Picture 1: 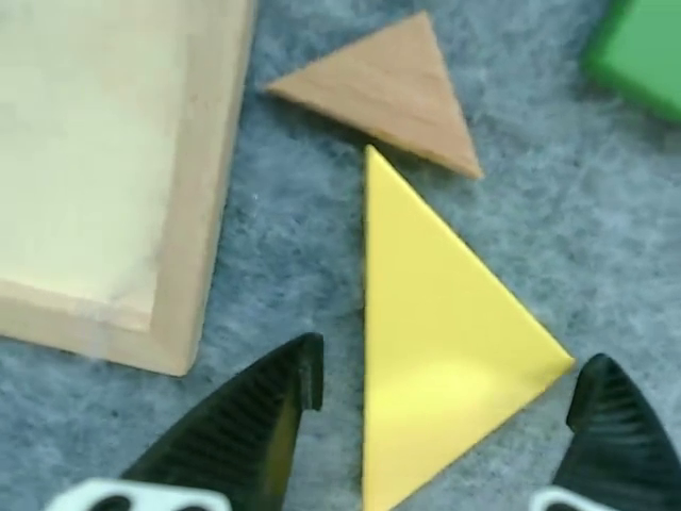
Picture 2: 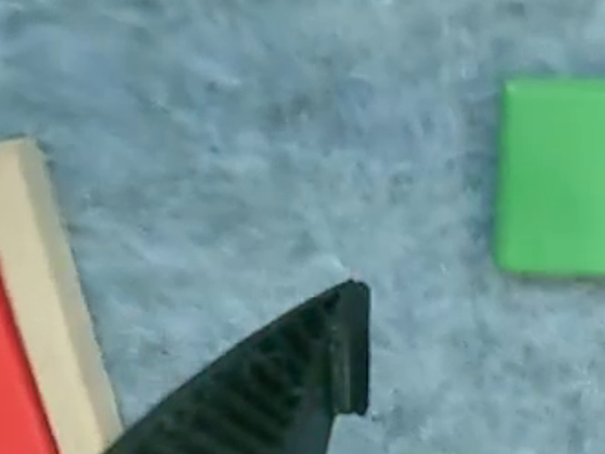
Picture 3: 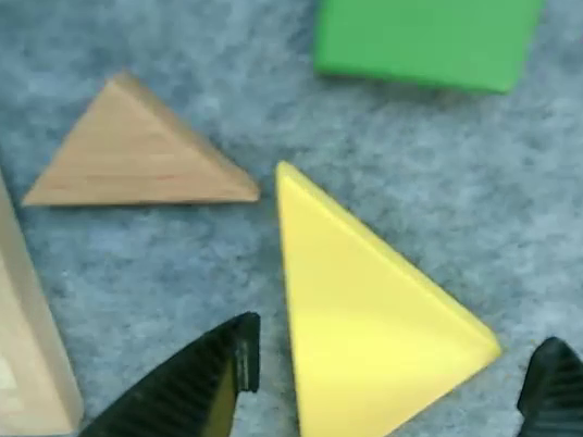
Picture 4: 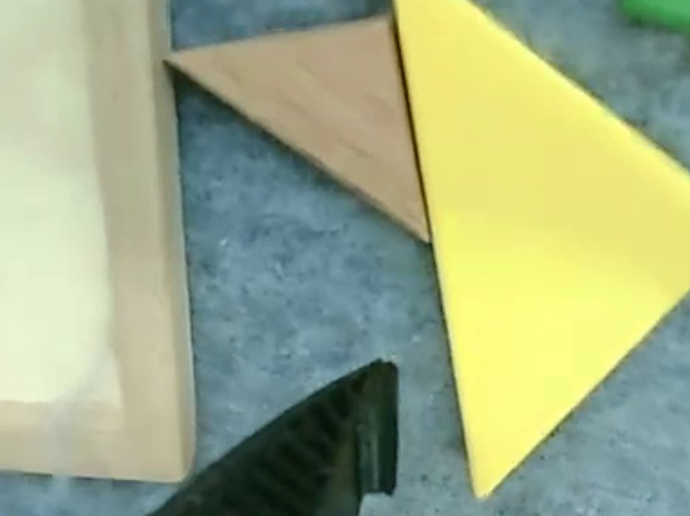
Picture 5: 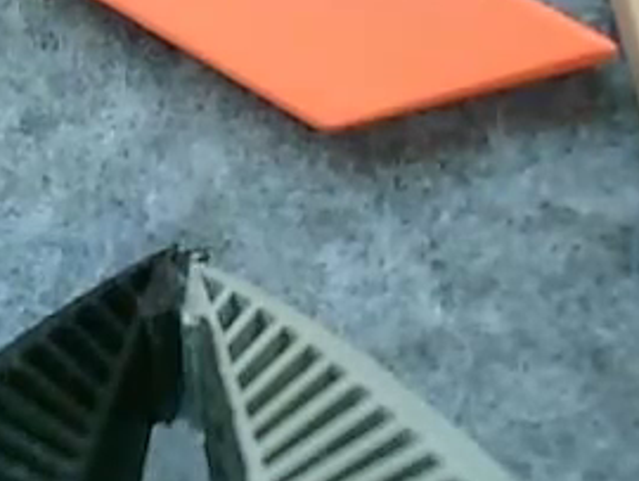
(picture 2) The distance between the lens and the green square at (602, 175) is six inches.
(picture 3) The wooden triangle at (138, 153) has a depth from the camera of four inches.
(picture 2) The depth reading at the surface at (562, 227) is six inches.
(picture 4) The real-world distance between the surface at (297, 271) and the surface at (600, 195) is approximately two inches.
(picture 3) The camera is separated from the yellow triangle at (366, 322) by four inches.
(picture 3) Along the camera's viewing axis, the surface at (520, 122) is four inches out.
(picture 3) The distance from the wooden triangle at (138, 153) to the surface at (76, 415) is three inches.
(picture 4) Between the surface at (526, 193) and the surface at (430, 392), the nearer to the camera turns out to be the surface at (526, 193).
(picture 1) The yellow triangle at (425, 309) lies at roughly four inches from the camera.
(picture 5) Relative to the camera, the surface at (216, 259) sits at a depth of five inches.
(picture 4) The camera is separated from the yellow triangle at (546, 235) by five inches.
